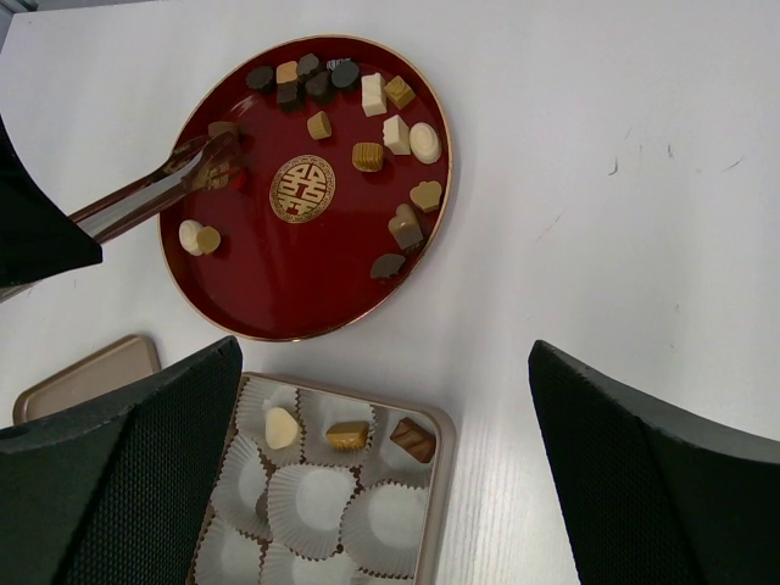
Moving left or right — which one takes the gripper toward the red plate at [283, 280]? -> left
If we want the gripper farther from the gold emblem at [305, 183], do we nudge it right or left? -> right
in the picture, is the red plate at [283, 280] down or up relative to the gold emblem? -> down
